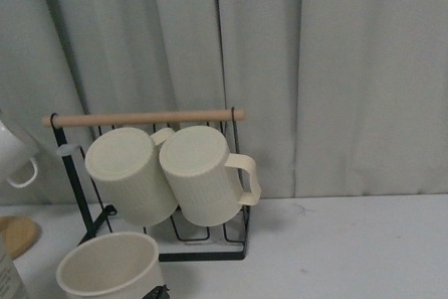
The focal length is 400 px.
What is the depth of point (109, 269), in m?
0.436
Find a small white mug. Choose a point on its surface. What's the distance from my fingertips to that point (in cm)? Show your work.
Where the fingertips would meet: pixel (315, 288), depth ≈ 10.0 cm
Small white mug: pixel (121, 160), depth ≈ 42.5 cm
Ahead = object depth - fingertip depth = 42.5 - 10.0 = 32.5 cm
Right of the fingertips ≈ -18.1 cm
Down from the fingertips ≈ -6.3 cm
Straight-line distance = √(ahead² + right² + down²) = √(32.5² + (-18.1)² + (-6.3)²) = 37.7 cm
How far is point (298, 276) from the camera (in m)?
0.497
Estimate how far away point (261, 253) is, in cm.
53.8
